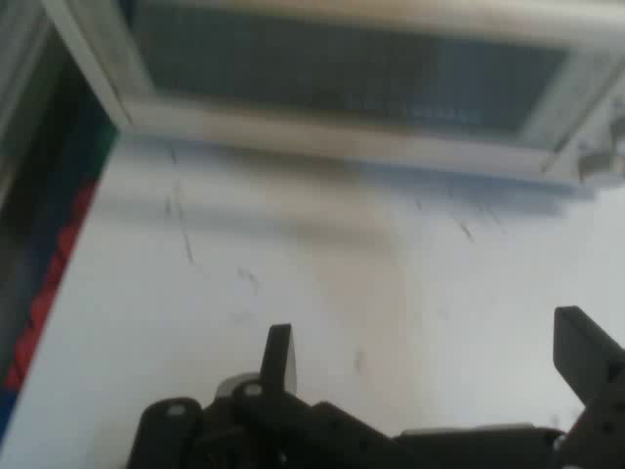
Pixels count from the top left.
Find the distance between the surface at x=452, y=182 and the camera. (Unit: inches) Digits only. 23.2
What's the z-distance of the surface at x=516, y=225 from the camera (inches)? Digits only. 22.6
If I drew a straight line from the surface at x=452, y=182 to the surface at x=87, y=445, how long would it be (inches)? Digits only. 16.0
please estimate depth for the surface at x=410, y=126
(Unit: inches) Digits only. 20.8
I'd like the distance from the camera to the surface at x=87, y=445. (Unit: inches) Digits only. 19.2
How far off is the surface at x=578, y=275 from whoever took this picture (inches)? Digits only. 21.8
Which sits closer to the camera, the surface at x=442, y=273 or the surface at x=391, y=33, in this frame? surface at x=391, y=33
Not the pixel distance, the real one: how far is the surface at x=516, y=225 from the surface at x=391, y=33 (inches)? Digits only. 9.5
